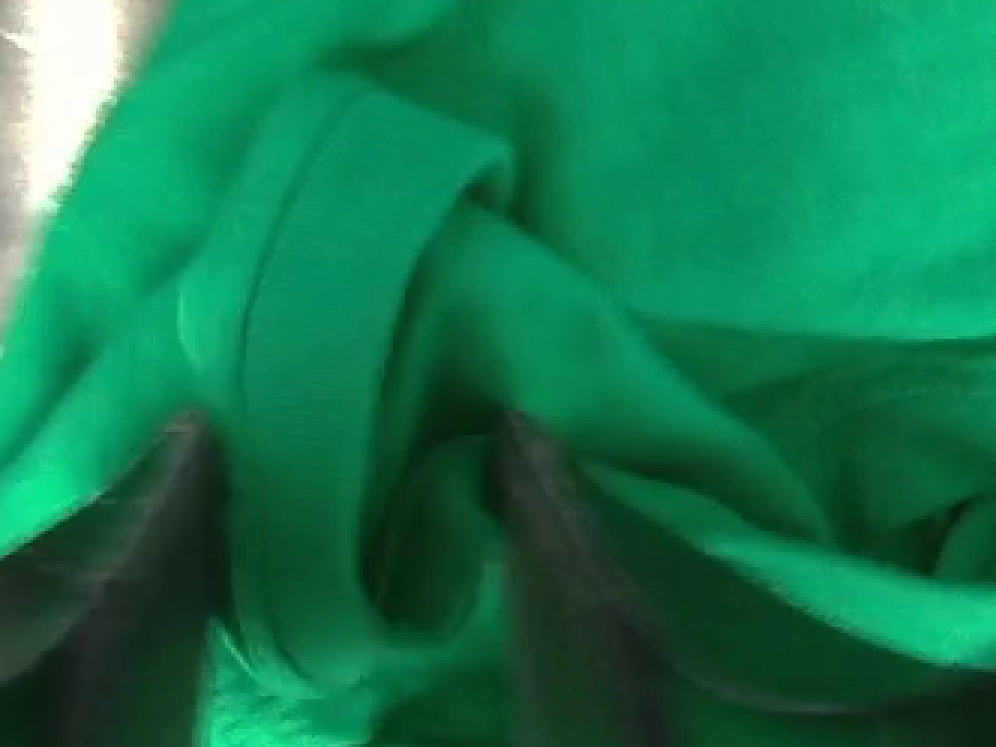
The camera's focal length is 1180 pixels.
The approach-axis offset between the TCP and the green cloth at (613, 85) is 2.0 cm.
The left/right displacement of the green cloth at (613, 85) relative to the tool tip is 2.9 cm to the right.
